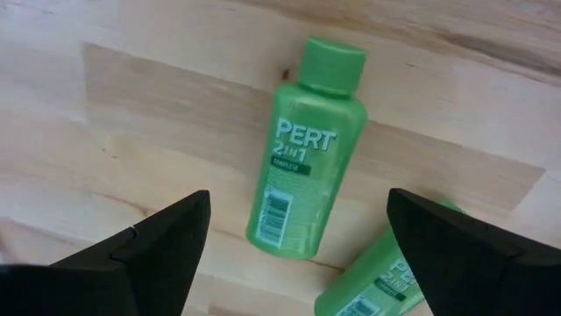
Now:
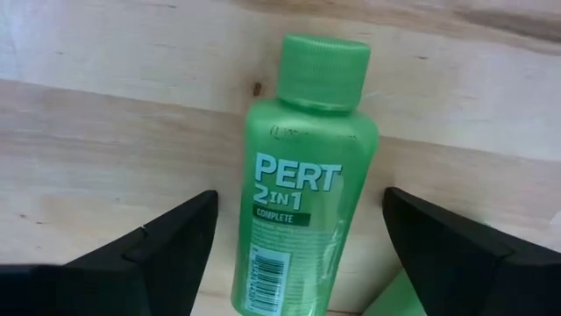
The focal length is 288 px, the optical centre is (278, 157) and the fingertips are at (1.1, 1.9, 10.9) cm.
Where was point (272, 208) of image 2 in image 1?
[285, 159]
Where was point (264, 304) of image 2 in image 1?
[270, 234]
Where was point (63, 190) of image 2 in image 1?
[136, 135]
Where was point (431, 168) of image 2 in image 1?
[411, 152]
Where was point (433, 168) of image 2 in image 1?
[412, 152]
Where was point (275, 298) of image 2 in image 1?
[279, 230]
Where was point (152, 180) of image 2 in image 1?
[201, 134]
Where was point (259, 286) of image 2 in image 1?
[268, 220]
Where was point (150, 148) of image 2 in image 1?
[202, 110]
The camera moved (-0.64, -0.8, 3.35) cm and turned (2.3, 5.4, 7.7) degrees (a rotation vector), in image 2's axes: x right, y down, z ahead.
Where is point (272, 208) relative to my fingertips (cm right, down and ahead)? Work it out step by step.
Match in image 1: (285, 159)
Lens distortion: small
Corrected for the turn = (285, 159) rotated by (-2.3, -5.4, -7.7) degrees = (259, 171)
Parallax in y = 171 - 208 = -37 px
Pixels from centre = 171 - 157 = 14 px
Depth = (focal length * move down - pixels from centre * move ahead) / parallax = (288 * (-0.8) - 14 * 3.35) / (-37) = (-230.4 - 46.9) / (-37) = -277.3 / (-37) = 7.5 cm
Right of the camera = (x - centre x) * depth / focal length = (272 - 278) * 7.5 / 288 = -0.2 cm
Down from the camera = (y - centre y) * depth / focal length = (208 - 157) * 7.5 / 288 = 1.3 cm
Offset = (right, down, depth) - fingertips = (-0.2, 1.3, 7.5) - (1.1, 1.9, 10.9) = (-1.3, -0.6, -3.4) cm
Between the fingers? maybe
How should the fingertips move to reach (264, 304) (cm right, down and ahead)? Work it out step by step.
Match in image 1: (270, 234)
Lens distortion: small
Corrected for the turn = (270, 234) rotated by (-2.3, -5.4, -7.7) degrees = (254, 249)
Parallax in y = 249 - 304 = -55 px
Pixels from centre = 249 - 157 = 92 px
Depth = (focal length * move down - pixels from centre * move ahead) / parallax = (288 * (-0.8) - 92 * 3.35) / (-55) = (-230.4 - 308.2) / (-55) = -538.6 / (-55) = 9.8 cm
Right of the camera = (x - centre x) * depth / focal length = (264 - 278) * 9.8 / 288 = -0.5 cm
Down from the camera = (y - centre y) * depth / focal length = (304 - 157) * 9.8 / 288 = 5.0 cm
Offset = (right, down, depth) - fingertips = (-0.5, 5.0, 9.8) - (1.1, 1.9, 10.9) = (-1.6, 3.1, -1.1) cm
Between the fingers? no
